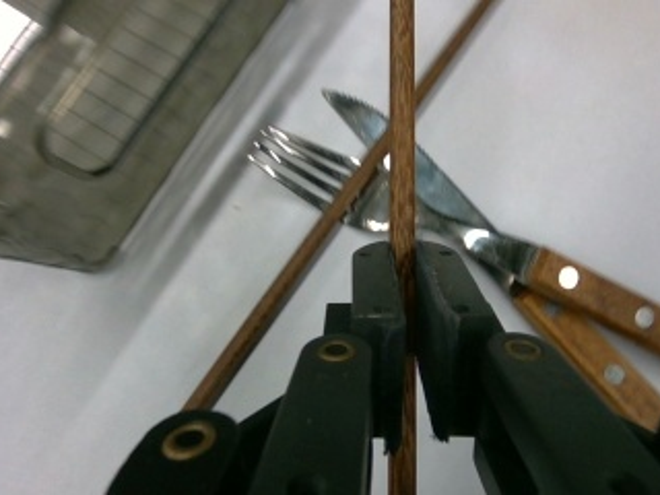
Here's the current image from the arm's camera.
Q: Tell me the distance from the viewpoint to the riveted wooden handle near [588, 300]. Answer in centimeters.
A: 13.3
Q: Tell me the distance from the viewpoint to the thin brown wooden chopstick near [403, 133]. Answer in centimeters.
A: 9.8
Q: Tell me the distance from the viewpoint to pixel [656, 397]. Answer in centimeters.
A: 13.1
